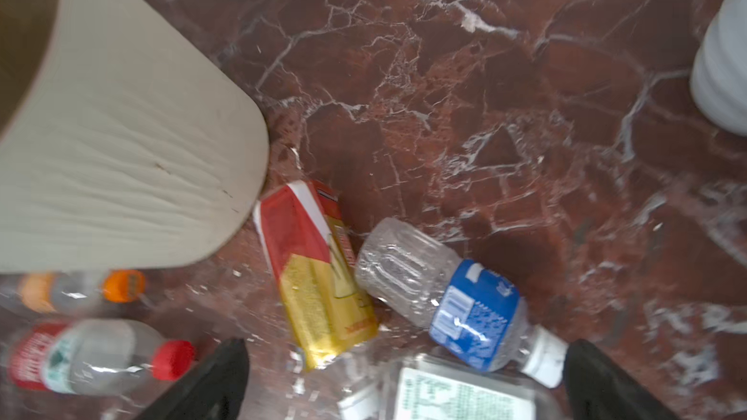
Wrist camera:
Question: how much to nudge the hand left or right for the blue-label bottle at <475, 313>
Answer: From here, 53 millimetres right.

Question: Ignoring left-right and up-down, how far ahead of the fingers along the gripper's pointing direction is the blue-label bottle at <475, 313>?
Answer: 93 millimetres from the fingertips.

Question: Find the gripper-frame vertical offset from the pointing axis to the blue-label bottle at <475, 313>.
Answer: It's 95 millimetres down.

